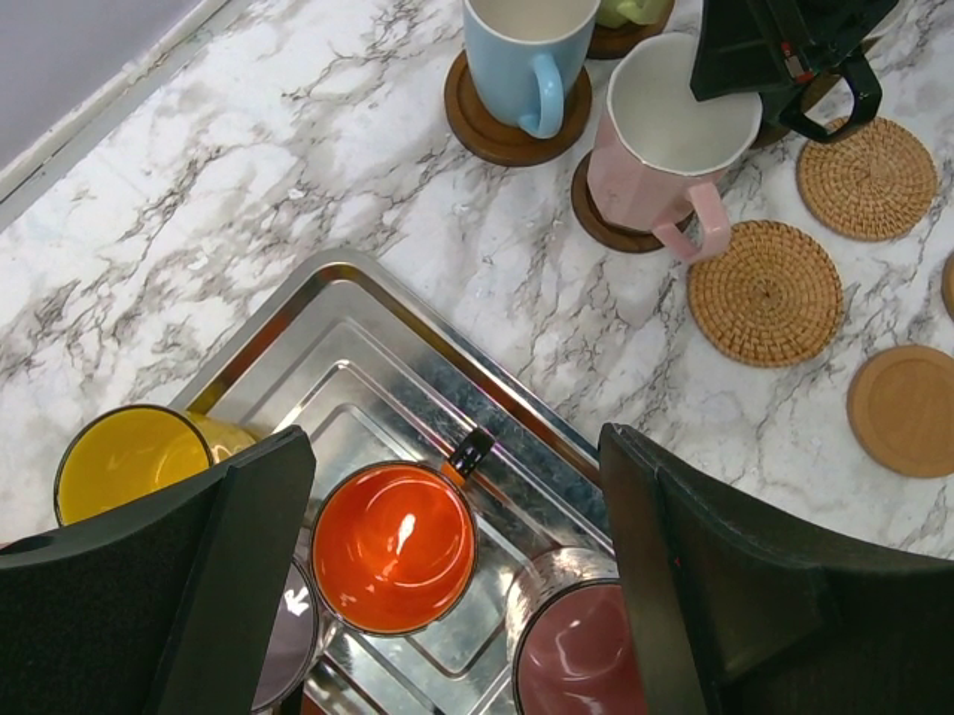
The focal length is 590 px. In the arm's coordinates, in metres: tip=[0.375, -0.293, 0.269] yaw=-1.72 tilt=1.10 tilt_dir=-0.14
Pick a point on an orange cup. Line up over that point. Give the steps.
Orange cup: pixel (395, 528)
Where the gripper would land: (474, 472)
Offset right in the picture ≈ -0.050 m
Offset up in the picture ≈ -0.032 m
Picture right, in the arm's axes = (cos(yaw), sin(yaw)) = (cos(-1.72), sin(-1.72)) = (-0.149, -0.989)
Picture up, in the arm's axes = (-sin(yaw), cos(yaw)) = (0.989, -0.149)
Move = offset right · picture right + offset up · picture up = -0.050 · (-0.149, -0.989) + (-0.032) · (0.989, -0.149) = (-0.024, 0.054) m
Goal = tip + move = (0.375, -0.293) + (-0.024, 0.054) = (0.351, -0.239) m
Distance to move = √((-0.024)² + 0.054²) = 0.059 m
Lined up before moving (within 0.02 m)? 0.059 ≥ 0.02, so no
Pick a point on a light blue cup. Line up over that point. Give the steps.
Light blue cup: pixel (525, 45)
Where the gripper would land: (474, 472)
Offset right in the picture ≈ 0.032 m
Offset up in the picture ≈ 0.232 m
Picture right, in the arm's axes = (cos(yaw), sin(yaw)) = (cos(-1.72), sin(-1.72)) = (-0.149, -0.989)
Picture up, in the arm's axes = (-sin(yaw), cos(yaw)) = (0.989, -0.149)
Move = offset right · picture right + offset up · picture up = 0.032 · (-0.149, -0.989) + 0.232 · (0.989, -0.149) = (0.225, -0.066) m
Goal = tip + move = (0.375, -0.293) + (0.225, -0.066) = (0.600, -0.359) m
Distance to move = √(0.225² + (-0.066)²) = 0.234 m
Lined up before moving (within 0.02 m)? 0.234 ≥ 0.02, so no
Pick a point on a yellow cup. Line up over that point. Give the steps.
Yellow cup: pixel (134, 450)
Where the gripper would land: (474, 472)
Offset right in the picture ≈ -0.205 m
Offset up in the picture ≈ 0.015 m
Picture right, in the arm's axes = (cos(yaw), sin(yaw)) = (cos(-1.72), sin(-1.72)) = (-0.149, -0.989)
Picture up, in the arm's axes = (-sin(yaw), cos(yaw)) = (0.989, -0.149)
Move = offset right · picture right + offset up · picture up = -0.205 · (-0.149, -0.989) + 0.015 · (0.989, -0.149) = (0.045, 0.201) m
Goal = tip + move = (0.375, -0.293) + (0.045, 0.201) = (0.420, -0.092) m
Distance to move = √(0.045² + 0.201²) = 0.206 m
Lined up before moving (within 0.02 m)? 0.206 ≥ 0.02, so no
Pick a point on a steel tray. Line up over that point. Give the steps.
Steel tray: pixel (343, 356)
Where the gripper would land: (474, 472)
Offset right in the picture ≈ -0.092 m
Offset up in the picture ≈ 0.083 m
Picture right, in the arm's axes = (cos(yaw), sin(yaw)) = (cos(-1.72), sin(-1.72)) = (-0.149, -0.989)
Picture up, in the arm's axes = (-sin(yaw), cos(yaw)) = (0.989, -0.149)
Move = offset right · picture right + offset up · picture up = -0.092 · (-0.149, -0.989) + 0.083 · (0.989, -0.149) = (0.096, 0.079) m
Goal = tip + move = (0.375, -0.293) + (0.096, 0.079) = (0.471, -0.214) m
Distance to move = √(0.096² + 0.079²) = 0.124 m
Lined up before moving (within 0.02 m)? 0.124 ≥ 0.02, so no
